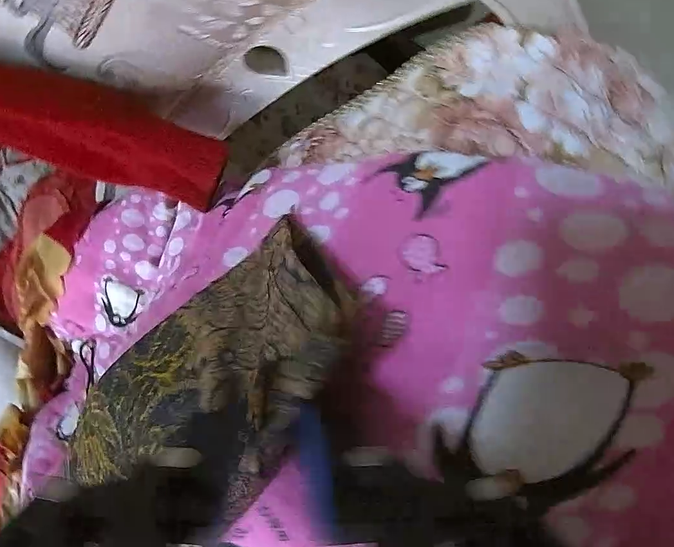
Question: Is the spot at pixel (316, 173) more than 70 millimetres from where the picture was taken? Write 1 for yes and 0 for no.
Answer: 1

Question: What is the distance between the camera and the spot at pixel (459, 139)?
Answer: roughly 153 millimetres

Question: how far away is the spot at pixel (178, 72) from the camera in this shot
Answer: roughly 185 millimetres

